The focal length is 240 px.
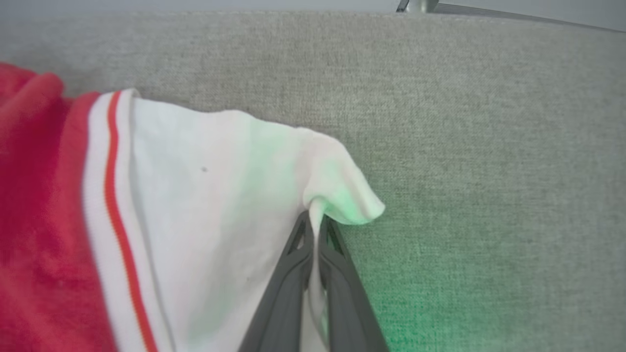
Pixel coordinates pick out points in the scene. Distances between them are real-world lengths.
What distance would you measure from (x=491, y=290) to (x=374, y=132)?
0.287 feet

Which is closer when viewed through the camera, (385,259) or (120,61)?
(385,259)

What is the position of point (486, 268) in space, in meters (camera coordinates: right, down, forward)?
(0.077, 0.041, 0.103)

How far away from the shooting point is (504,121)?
11.8 centimetres

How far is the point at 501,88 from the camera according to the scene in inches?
4.85

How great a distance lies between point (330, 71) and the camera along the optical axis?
0.411ft

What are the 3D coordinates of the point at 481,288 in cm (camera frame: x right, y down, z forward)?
(7.4, 5.0, 10.2)

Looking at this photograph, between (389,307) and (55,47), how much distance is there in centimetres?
22.1

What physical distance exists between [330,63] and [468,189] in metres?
0.091

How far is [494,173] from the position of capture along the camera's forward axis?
0.111 metres

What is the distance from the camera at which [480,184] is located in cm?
11.0

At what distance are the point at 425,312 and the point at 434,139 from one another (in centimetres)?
7.8

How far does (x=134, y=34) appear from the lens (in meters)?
0.130

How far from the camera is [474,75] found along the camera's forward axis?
124 mm

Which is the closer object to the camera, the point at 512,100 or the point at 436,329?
the point at 436,329

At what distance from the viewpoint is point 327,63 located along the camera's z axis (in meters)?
0.126
